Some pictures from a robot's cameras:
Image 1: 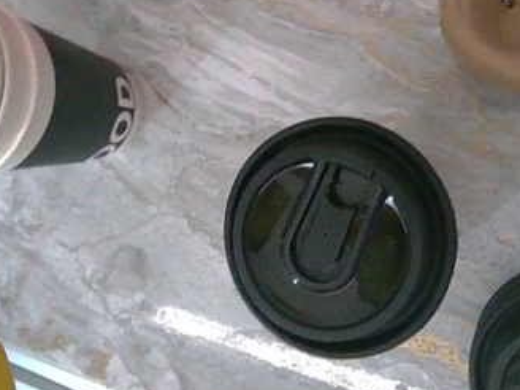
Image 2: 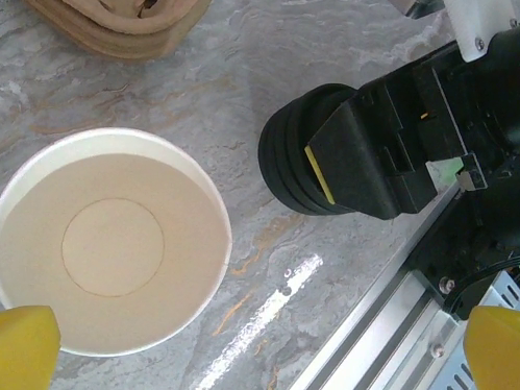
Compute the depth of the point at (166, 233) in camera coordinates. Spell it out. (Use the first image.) thirty-nine centimetres
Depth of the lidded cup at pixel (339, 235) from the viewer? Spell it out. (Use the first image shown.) twenty-two centimetres
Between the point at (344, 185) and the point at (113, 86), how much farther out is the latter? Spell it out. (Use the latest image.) six centimetres
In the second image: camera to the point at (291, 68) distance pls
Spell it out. thirty-two centimetres
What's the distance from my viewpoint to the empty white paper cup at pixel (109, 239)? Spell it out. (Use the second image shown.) twenty-six centimetres
